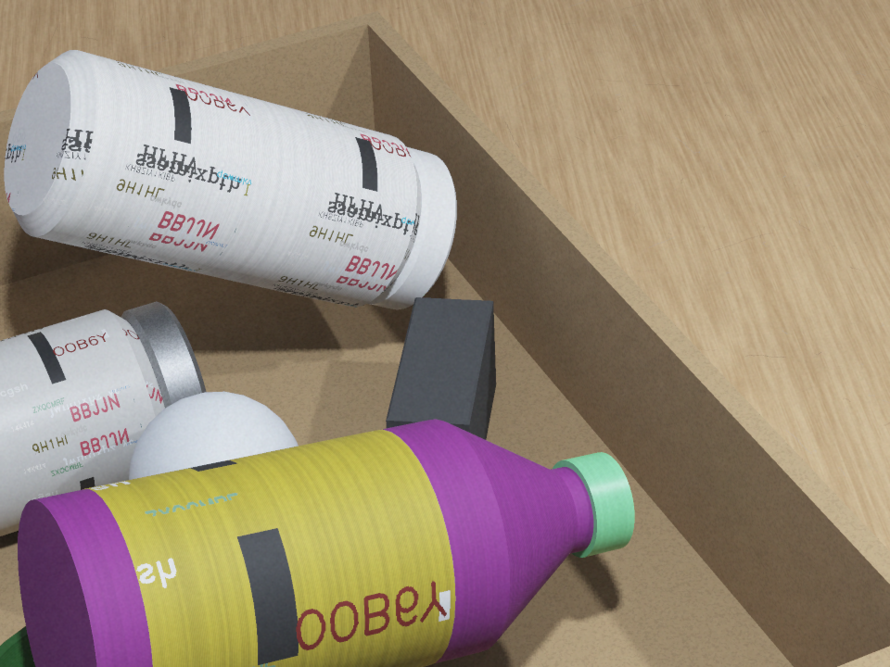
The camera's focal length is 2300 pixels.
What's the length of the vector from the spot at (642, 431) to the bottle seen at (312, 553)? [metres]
That's roughly 0.188 m.
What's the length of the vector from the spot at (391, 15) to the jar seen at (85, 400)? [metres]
That's roughly 0.368 m.
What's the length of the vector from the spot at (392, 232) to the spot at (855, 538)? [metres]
That's roughly 0.214 m.
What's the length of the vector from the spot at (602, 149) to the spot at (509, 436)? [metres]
That's roughly 0.196 m.
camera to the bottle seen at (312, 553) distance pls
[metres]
Close to 0.624 m.
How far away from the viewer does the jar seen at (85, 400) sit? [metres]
Approximately 0.759 m.
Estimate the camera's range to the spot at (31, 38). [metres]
Approximately 1.068 m.
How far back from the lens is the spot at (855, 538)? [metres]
I'd say 0.664 m.
